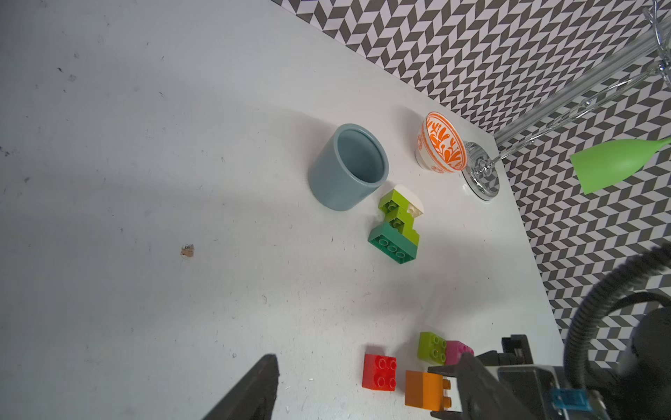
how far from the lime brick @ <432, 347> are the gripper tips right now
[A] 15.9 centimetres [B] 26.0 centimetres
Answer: B
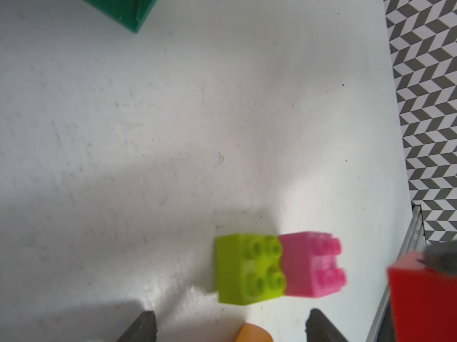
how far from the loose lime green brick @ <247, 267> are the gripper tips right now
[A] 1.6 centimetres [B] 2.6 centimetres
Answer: B
